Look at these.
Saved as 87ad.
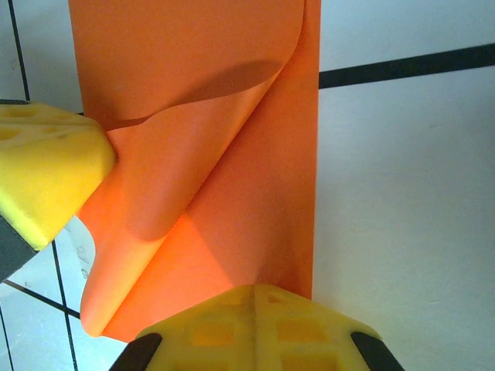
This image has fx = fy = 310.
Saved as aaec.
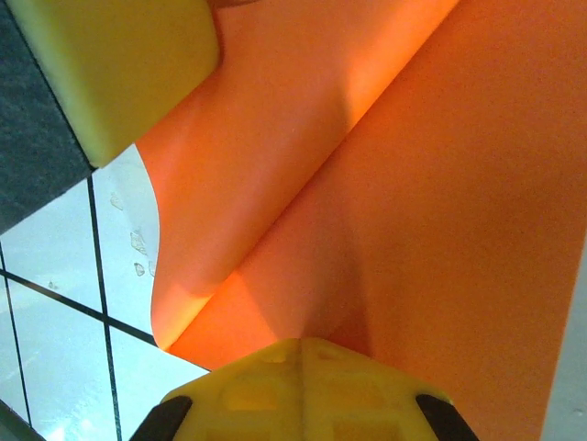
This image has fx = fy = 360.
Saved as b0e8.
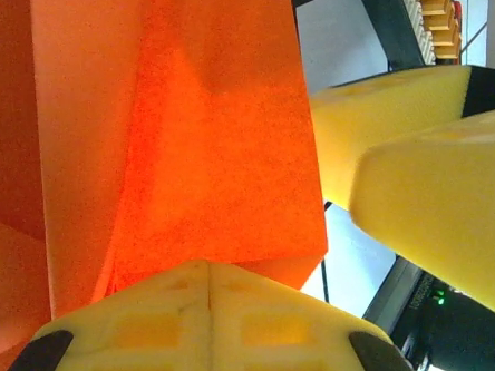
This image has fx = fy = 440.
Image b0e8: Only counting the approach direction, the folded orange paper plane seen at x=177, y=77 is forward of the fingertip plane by 41 mm.
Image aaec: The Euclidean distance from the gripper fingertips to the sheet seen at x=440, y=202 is 52 mm.
